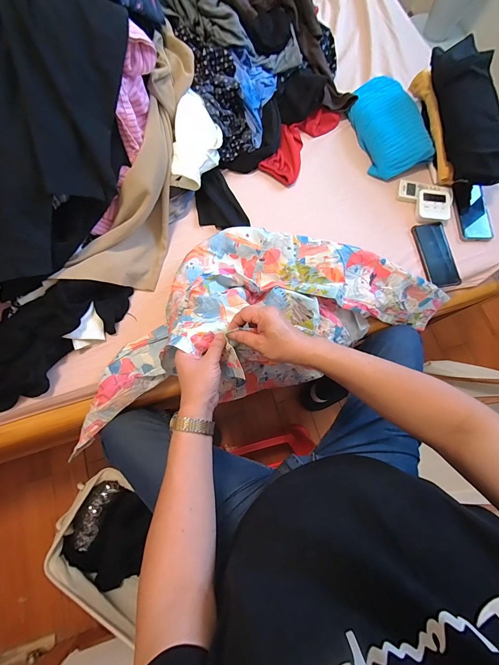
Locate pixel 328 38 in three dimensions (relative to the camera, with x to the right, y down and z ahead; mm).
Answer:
(222, -827, 852)

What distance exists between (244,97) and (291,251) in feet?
1.304

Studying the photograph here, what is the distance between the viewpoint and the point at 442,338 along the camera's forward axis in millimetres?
1207

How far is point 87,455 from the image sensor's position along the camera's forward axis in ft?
3.434

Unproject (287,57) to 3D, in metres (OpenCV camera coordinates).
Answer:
(0.095, -0.695, 0.767)

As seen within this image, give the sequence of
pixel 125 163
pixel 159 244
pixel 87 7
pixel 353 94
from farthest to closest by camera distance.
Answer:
pixel 353 94 > pixel 159 244 > pixel 125 163 > pixel 87 7

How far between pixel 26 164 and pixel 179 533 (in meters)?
0.579

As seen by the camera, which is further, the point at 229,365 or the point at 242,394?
the point at 242,394

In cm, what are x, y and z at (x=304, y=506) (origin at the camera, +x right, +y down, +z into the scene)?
(6.3, 20.2, 35.0)

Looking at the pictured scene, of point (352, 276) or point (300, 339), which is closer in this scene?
point (300, 339)

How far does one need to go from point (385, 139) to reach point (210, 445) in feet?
2.764

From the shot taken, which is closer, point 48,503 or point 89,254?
point 89,254

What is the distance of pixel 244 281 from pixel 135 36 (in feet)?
1.464

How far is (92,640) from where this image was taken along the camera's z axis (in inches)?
34.31

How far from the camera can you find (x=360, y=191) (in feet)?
2.546

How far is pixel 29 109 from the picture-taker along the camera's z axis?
1.471 ft

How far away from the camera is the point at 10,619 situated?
914 mm

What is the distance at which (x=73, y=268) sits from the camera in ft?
1.963

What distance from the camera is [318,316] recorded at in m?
0.605

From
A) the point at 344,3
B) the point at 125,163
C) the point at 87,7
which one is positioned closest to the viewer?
the point at 87,7

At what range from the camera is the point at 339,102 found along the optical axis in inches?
32.00

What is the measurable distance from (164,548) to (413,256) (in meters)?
0.755

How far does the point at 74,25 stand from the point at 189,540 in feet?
2.410
